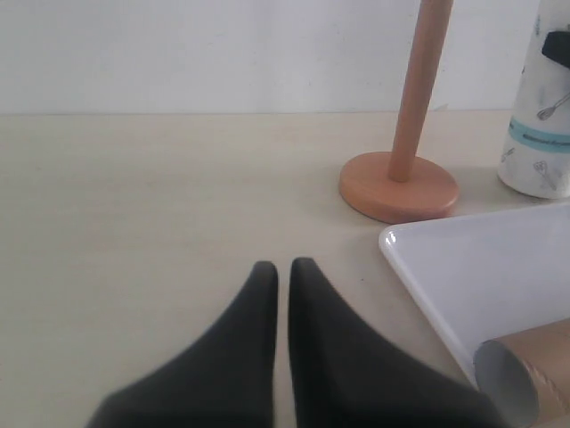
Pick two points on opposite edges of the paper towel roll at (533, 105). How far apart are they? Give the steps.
Real size ≈ 17.5 cm
Edges: (533, 28), (533, 195)
Apparent size = 195 − 28 = 167 px
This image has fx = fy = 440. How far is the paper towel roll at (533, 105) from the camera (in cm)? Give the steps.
Distance = focal length × real size ÷ apparent size = 440 × 17.5 ÷ 167 = 46.1 cm
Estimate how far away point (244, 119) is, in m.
0.657
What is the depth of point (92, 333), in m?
0.322
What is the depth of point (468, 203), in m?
0.483
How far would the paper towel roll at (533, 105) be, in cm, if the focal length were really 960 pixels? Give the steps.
Distance = focal length × real size ÷ apparent size = 960 × 17.5 ÷ 167 = 100.6 cm
